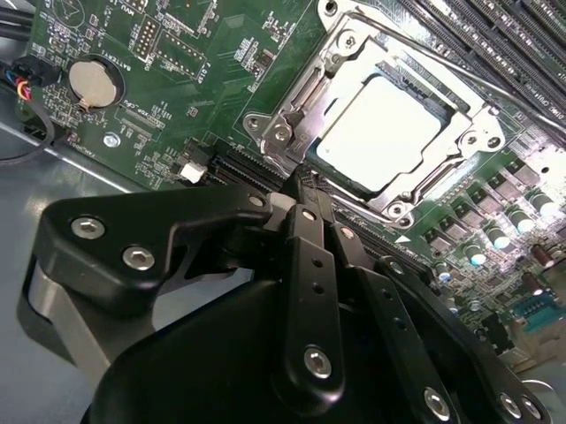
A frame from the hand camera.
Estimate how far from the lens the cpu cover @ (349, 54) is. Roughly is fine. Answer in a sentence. The z-distance from the camera to the cpu cover @ (349, 54) is 14 cm.
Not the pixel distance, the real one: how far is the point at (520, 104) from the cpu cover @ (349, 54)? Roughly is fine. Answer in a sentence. Measured point to point, the point at (520, 104) and the cpu cover @ (349, 54) are 8 cm apart.
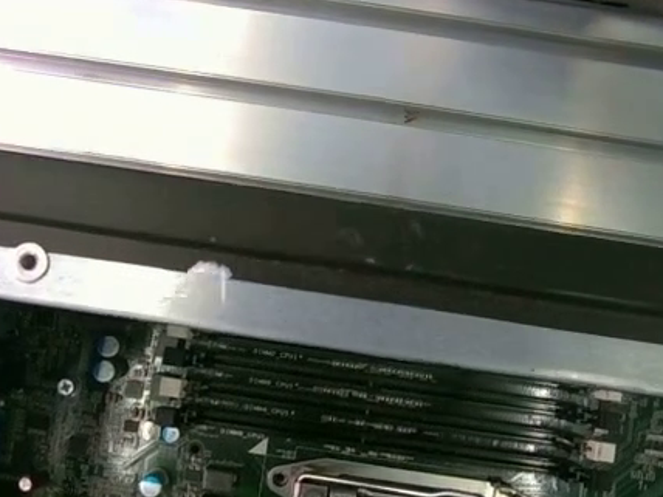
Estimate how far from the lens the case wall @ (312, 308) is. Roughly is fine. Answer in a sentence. The z-distance from the camera to the case wall @ (312, 308) is 8 cm.
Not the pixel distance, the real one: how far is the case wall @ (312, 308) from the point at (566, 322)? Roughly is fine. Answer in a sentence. Measured point to point, the case wall @ (312, 308) and the point at (566, 322) are 3 cm apart.
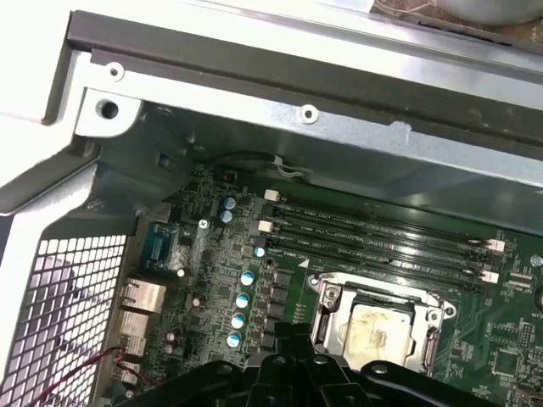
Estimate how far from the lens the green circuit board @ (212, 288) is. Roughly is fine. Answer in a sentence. The z-distance from the camera to the green circuit board @ (212, 288) is 23 cm.
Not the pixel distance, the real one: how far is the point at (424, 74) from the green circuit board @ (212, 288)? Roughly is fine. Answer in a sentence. Measured point to point, the point at (424, 74) and the green circuit board @ (212, 288) are 23 cm apart.
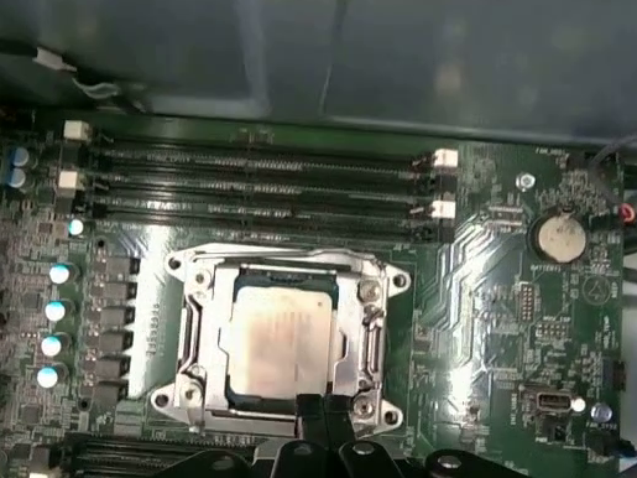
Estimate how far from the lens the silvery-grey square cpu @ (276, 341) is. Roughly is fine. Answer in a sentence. The z-distance from the camera to the silvery-grey square cpu @ (276, 341) is 20 cm.
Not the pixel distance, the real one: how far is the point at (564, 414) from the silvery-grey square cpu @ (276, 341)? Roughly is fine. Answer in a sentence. Measured point to point, the point at (564, 414) and the silvery-grey square cpu @ (276, 341) are 12 cm apart.
